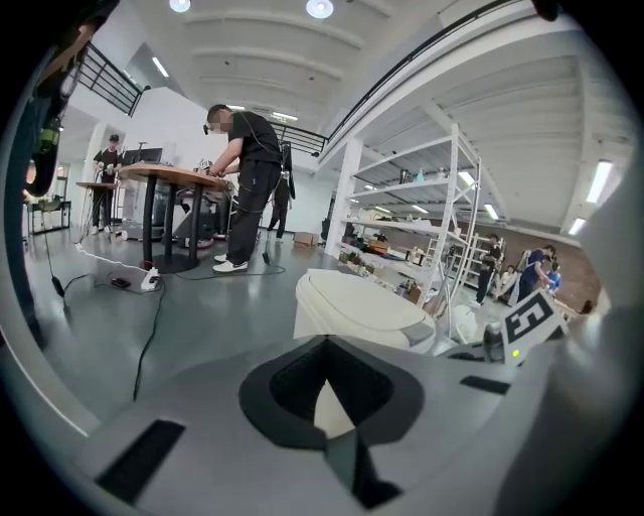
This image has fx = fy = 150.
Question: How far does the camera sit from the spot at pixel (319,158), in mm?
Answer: 4323 mm

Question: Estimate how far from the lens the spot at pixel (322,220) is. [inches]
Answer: 238.9 in

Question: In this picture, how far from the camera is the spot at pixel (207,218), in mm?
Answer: 1692 mm

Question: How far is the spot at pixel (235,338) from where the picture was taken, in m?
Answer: 0.582 m

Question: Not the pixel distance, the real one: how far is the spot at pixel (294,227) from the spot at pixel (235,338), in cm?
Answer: 555.0 cm

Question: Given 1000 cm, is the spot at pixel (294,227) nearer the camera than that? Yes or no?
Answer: yes

